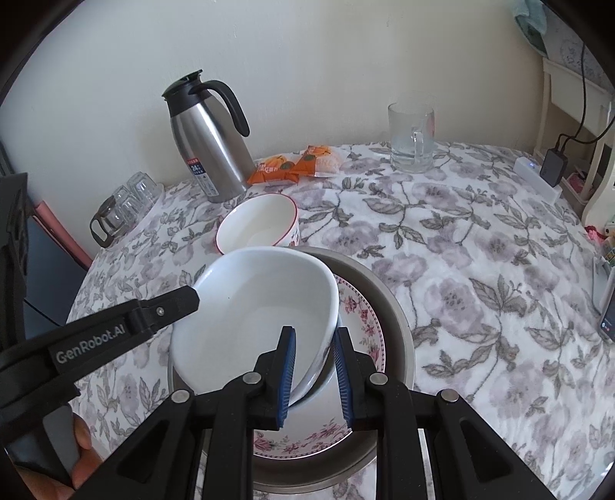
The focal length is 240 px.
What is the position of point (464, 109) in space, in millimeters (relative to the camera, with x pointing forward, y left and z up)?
(364, -351, 372)

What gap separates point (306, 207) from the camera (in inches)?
14.57

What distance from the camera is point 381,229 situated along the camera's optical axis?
312 millimetres

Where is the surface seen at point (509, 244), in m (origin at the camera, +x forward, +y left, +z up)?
(0.243, -0.275, 0.037)

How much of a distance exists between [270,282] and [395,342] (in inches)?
4.23

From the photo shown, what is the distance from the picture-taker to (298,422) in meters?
0.173

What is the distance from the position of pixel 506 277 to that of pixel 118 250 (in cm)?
82.9

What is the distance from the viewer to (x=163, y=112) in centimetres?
43.2

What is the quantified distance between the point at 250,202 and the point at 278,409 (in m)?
0.308

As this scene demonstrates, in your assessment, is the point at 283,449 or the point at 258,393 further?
the point at 283,449

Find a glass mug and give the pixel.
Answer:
(411, 134)

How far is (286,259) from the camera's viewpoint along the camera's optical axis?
0.519 feet

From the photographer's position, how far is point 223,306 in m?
0.171

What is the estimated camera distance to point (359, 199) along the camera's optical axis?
34.3cm

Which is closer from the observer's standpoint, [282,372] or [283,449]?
[282,372]

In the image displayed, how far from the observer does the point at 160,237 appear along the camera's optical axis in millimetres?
454

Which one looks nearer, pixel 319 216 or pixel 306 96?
pixel 319 216

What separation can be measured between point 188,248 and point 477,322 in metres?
0.456

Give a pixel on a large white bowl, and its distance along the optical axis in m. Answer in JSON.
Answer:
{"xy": [253, 319], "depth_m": 0.175}
